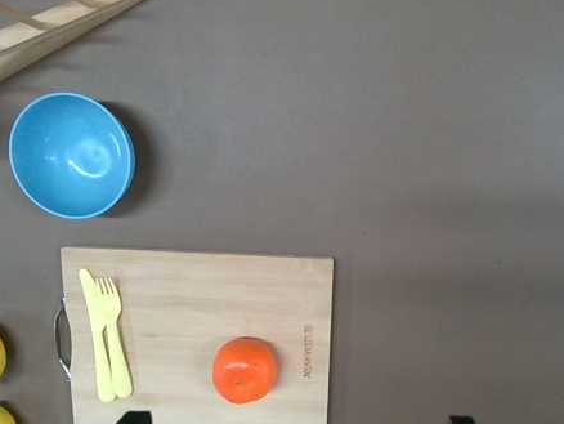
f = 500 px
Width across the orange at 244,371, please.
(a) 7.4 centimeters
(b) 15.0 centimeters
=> a
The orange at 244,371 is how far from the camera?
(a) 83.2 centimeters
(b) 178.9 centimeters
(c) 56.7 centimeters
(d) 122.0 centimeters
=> c
